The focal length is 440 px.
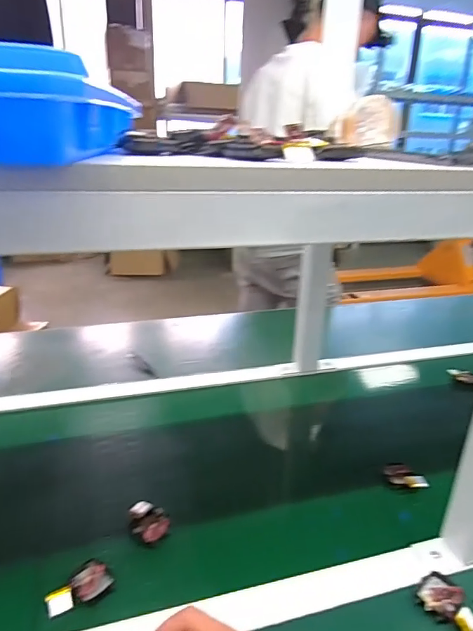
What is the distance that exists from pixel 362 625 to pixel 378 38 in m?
1.365

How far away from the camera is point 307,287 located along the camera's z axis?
81.0cm

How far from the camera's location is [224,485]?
0.645 meters

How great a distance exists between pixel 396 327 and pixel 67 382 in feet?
5.288

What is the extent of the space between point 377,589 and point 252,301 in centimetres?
105.7

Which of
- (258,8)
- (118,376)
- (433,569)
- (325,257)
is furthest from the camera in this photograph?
(258,8)

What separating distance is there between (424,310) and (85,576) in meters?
1.018

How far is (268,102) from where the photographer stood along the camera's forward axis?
48.14 inches

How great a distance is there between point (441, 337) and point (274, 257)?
0.485 m

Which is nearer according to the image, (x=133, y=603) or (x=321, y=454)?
(x=133, y=603)

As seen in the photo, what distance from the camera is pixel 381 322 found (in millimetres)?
1300

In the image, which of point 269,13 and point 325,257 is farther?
point 269,13

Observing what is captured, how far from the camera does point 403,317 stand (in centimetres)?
123.5

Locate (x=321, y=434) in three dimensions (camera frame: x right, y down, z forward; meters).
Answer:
(0.266, 0.371, 1.381)

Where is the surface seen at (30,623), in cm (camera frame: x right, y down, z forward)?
(-19.5, 29.2, 42.0)

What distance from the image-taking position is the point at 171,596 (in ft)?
1.512

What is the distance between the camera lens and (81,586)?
441 mm

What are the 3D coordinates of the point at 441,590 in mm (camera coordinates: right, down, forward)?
(202, 271, 437)

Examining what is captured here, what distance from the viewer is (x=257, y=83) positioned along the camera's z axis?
4.282 ft

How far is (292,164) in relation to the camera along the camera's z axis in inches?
13.14

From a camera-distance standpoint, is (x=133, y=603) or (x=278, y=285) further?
(x=278, y=285)

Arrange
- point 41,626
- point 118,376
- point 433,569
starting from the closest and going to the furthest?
point 41,626 < point 433,569 < point 118,376

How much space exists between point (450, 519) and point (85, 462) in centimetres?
49.2
